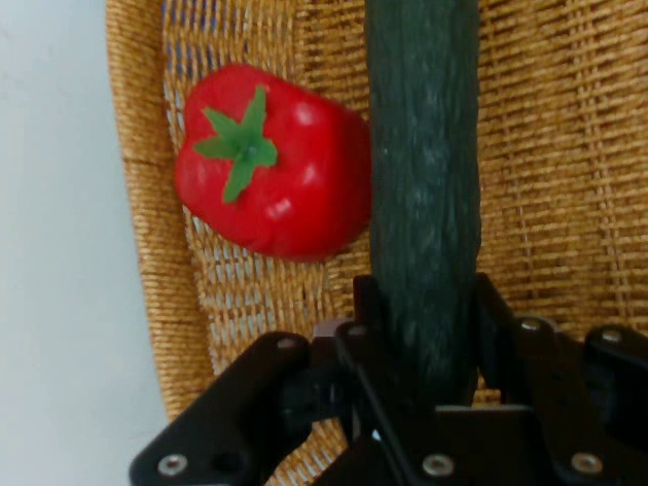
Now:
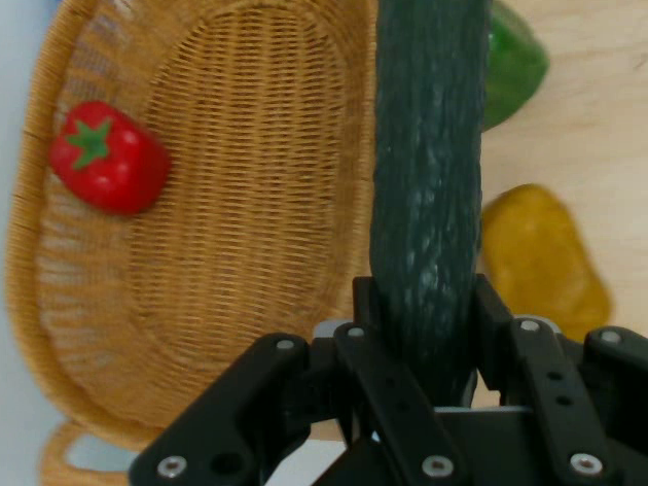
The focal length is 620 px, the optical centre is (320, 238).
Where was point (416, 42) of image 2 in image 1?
moved
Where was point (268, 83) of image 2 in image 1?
out of view
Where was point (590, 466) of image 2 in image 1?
on the gripper
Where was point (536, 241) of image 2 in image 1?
out of view
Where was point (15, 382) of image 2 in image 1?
out of view
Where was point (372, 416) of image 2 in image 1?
on the gripper
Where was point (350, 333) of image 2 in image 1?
on the gripper
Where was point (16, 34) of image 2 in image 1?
[80, 22]
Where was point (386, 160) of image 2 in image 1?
moved
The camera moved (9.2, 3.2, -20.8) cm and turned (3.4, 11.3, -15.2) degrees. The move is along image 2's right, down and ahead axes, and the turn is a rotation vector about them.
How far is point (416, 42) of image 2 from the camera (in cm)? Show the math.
In image 1: it moved, so can't triangulate
Estimated depth ≈ 16.0 cm
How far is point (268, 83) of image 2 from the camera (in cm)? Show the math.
In image 1: out of view, so can't triangulate
Estimated depth ≈ 45.2 cm
